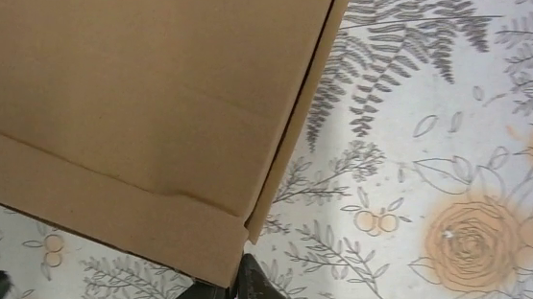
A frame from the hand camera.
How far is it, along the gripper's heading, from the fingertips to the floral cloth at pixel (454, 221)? 3.4 cm forward.
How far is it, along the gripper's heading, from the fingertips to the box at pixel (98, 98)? 3.4 cm forward.
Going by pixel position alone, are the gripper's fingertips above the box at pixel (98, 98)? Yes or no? No.
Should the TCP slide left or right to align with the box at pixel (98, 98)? Easy: left.
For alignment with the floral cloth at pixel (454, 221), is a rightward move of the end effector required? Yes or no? yes
